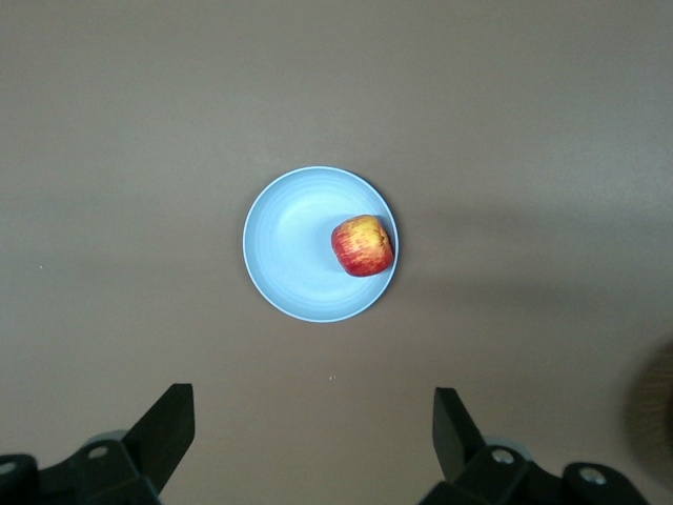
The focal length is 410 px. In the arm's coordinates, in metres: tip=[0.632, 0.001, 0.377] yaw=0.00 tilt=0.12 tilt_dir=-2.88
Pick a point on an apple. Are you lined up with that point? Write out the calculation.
Apple: pixel (361, 242)
Where the gripper would land: (361, 277)
Error right in the image ≈ 0.001 m
Error up in the image ≈ 0.043 m
Image right, in the arm's axes = (cos(yaw), sin(yaw)) = (cos(0.00), sin(0.00)) = (1.000, 0.000)
Image up, in the arm's axes = (-sin(yaw), cos(yaw)) = (0.000, 1.000)
Move = error right × image right + error up × image up = 0.001 × (1.000, 0.000) + 0.043 × (0.000, 1.000) = (0.001, 0.043) m
New position = tip + move = (0.632, 0.001) + (0.001, 0.043) = (0.633, 0.044) m
Distance to move = √(0.001² + 0.043²) = 0.043 m
Lined up (within 0.02 m)? 0.043 ≥ 0.02, so no
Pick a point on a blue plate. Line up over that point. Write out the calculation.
Blue plate: pixel (292, 265)
Where the gripper would land: (361, 277)
Error right in the image ≈ -0.095 m
Error up in the image ≈ 0.006 m
Image right, in the arm's axes = (cos(yaw), sin(yaw)) = (cos(0.00), sin(0.00)) = (1.000, 0.000)
Image up, in the arm's axes = (-sin(yaw), cos(yaw)) = (0.000, 1.000)
Move = error right × image right + error up × image up = -0.095 × (1.000, 0.000) + 0.006 × (0.000, 1.000) = (-0.095, 0.006) m
New position = tip + move = (0.632, 0.001) + (-0.095, 0.006) = (0.537, 0.007) m
Distance to move = √((-0.095)² + 0.006²) = 0.095 m
Lined up before the move (within 0.02 m)? 0.095 ≥ 0.02, so no
